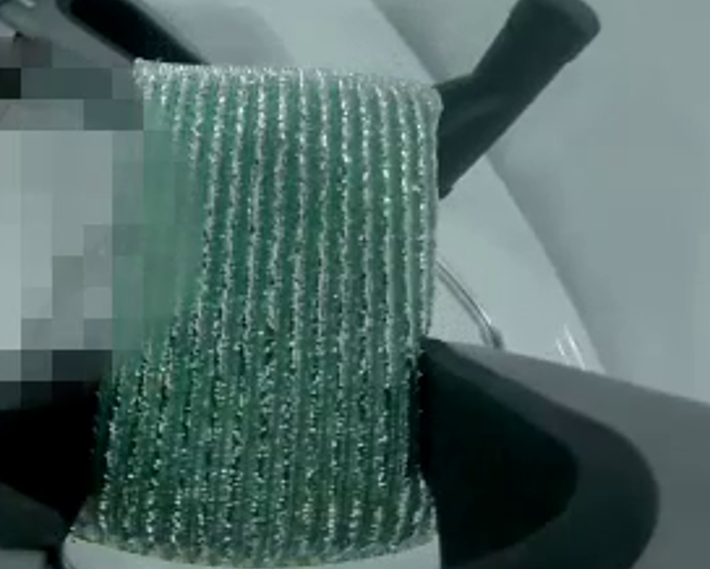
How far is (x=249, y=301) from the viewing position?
8.0 cm

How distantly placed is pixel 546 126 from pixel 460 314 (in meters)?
0.163

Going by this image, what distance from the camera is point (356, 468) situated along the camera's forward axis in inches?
3.31

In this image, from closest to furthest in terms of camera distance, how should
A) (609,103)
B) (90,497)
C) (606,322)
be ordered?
(90,497), (609,103), (606,322)

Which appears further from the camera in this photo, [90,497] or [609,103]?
[609,103]

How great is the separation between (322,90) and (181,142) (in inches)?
1.44

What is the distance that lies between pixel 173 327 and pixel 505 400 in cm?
6.1

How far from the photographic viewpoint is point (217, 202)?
0.079 metres

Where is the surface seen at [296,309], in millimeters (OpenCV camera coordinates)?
(-12, 5, 82)

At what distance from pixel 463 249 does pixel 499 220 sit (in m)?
0.044

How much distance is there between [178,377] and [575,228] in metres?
0.322

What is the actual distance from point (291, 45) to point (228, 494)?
369mm

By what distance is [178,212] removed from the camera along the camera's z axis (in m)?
0.079

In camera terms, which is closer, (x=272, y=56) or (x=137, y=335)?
(x=137, y=335)

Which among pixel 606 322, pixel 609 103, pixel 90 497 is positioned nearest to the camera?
pixel 90 497

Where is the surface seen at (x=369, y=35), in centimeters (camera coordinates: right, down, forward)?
(2.5, -24.5, 34.6)

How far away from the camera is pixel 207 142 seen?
0.080m

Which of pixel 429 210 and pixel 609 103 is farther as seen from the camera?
pixel 609 103

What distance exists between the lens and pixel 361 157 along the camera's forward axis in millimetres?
89

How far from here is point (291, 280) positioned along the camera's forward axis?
0.082m

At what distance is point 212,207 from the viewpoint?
0.079m

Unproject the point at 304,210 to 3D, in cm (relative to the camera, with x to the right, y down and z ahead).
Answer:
(-1.1, -1.6, 8.4)

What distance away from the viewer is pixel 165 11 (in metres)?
0.305
